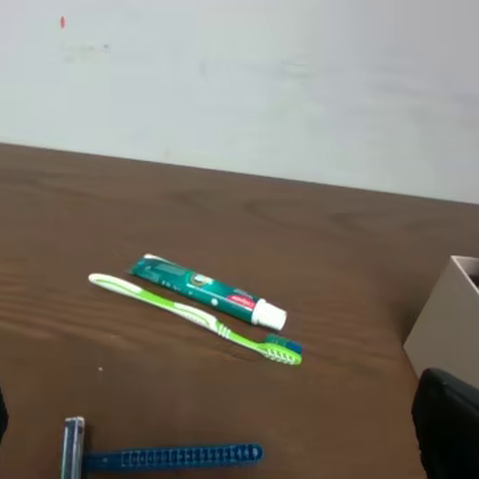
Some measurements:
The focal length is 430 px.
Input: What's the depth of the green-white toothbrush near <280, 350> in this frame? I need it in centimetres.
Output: The camera is 32.3 cm from the green-white toothbrush near <280, 350>.
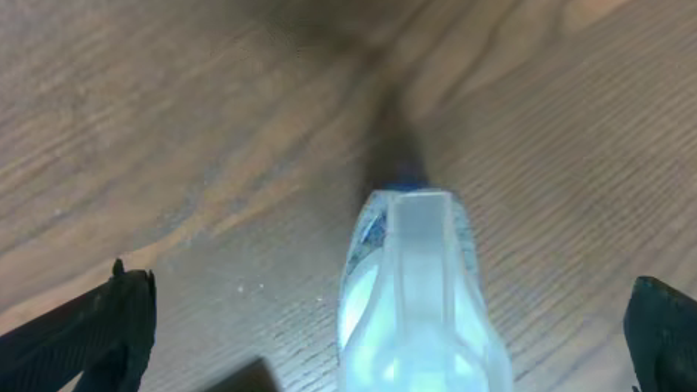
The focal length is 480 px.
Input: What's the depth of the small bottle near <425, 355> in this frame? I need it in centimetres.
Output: The camera is 9.0 cm from the small bottle near <425, 355>.
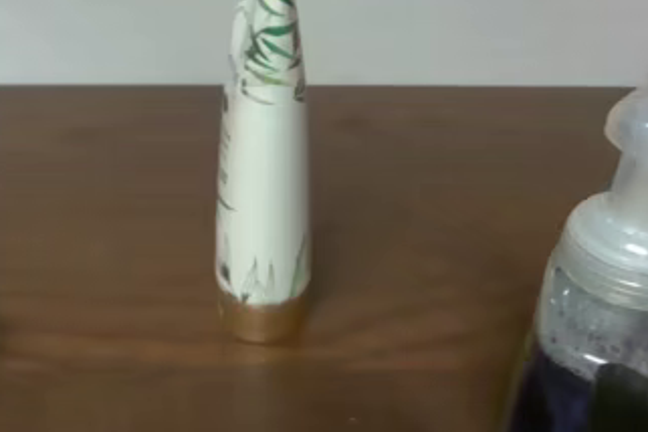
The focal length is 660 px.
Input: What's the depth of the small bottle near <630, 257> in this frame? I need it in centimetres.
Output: The camera is 19.7 cm from the small bottle near <630, 257>.
